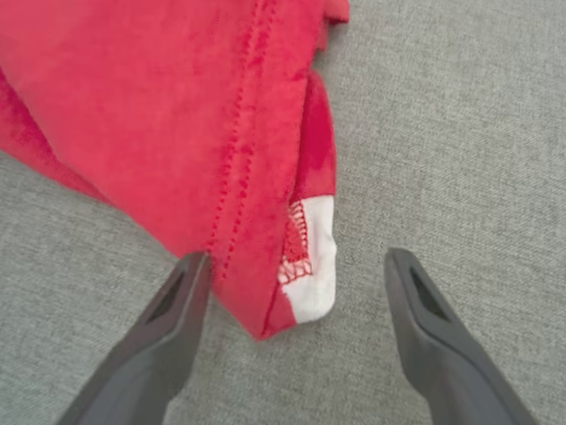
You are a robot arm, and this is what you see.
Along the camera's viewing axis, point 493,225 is 13.4 centimetres out.
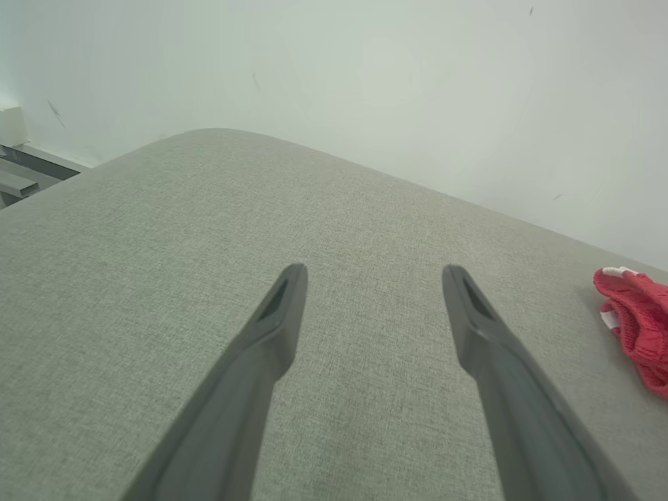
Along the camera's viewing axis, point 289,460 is 15.7 centimetres out.
